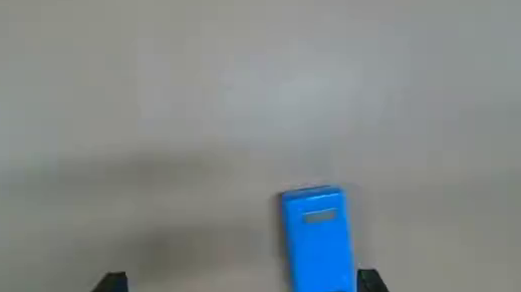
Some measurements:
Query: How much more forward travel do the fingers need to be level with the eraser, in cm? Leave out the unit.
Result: 17.7
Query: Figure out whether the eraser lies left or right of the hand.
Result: right
